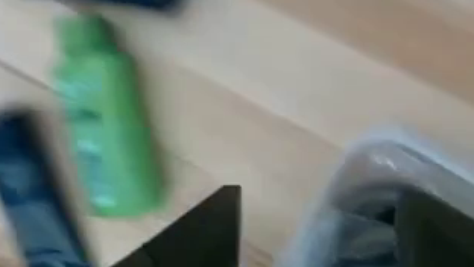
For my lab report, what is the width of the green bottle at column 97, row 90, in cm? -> 3.5 centimeters
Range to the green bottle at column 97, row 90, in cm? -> 22.9 centimeters
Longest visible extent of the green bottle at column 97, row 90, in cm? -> 9.7 centimeters
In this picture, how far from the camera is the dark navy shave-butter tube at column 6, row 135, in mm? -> 246 millimeters
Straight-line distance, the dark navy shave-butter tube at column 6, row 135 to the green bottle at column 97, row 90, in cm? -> 5.8 centimeters
